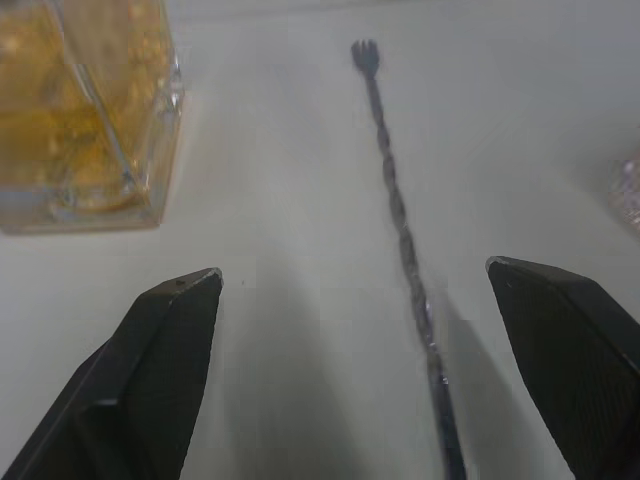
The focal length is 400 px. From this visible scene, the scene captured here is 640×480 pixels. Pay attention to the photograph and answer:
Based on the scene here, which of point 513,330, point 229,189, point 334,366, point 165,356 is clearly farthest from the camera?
point 229,189

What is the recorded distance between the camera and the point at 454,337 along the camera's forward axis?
11.6cm

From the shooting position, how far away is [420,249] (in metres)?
0.137

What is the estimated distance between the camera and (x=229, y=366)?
0.111 meters

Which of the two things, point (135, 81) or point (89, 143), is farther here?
point (135, 81)

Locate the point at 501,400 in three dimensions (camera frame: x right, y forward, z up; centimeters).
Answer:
(4.8, 10.4, -4.3)

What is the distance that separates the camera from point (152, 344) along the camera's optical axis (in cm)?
6.4

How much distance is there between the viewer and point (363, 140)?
0.581 ft

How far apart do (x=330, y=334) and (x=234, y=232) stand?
5.4cm

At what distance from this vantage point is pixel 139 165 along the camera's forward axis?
0.135m

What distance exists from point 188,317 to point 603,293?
79mm

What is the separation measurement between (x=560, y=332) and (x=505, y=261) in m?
0.029

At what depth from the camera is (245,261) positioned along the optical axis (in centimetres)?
13.6

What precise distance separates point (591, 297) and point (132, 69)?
160mm

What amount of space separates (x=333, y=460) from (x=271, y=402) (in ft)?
0.070

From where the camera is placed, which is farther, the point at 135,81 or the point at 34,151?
the point at 135,81

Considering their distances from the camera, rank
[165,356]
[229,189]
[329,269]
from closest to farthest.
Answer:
[165,356] → [329,269] → [229,189]

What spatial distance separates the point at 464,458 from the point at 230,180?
127 millimetres

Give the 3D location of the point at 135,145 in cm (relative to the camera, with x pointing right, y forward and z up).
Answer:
(-6.4, 13.5, 3.2)

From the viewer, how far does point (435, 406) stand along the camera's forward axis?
104 mm

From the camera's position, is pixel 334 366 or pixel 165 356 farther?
pixel 334 366

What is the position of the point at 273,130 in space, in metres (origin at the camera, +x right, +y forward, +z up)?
(-0.023, 0.185, 0.051)

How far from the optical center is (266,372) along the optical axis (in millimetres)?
111
